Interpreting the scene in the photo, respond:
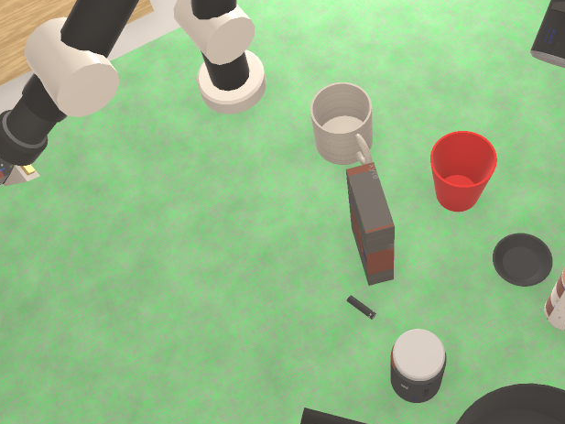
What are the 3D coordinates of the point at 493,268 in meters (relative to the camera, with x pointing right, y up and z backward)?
(0.292, -0.079, -1.094)

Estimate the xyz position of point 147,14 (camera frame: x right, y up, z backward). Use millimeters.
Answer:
(-379, 557, -2212)

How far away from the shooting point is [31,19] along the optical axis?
6.660 ft

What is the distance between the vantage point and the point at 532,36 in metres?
1.254

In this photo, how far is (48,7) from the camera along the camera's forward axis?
6.647 feet

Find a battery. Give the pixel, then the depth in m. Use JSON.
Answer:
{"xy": [361, 307], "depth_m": 1.081}

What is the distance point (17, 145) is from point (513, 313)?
2.274ft

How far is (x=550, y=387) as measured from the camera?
0.903 m

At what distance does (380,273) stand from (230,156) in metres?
0.314

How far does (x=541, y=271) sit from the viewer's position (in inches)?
42.35

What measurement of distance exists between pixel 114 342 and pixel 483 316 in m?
0.516

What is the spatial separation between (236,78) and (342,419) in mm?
565

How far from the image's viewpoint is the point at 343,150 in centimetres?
115.5

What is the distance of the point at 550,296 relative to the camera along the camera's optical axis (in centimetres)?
101.4

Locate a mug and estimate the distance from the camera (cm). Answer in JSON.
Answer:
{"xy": [342, 116], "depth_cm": 122.6}

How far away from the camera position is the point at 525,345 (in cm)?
104.2
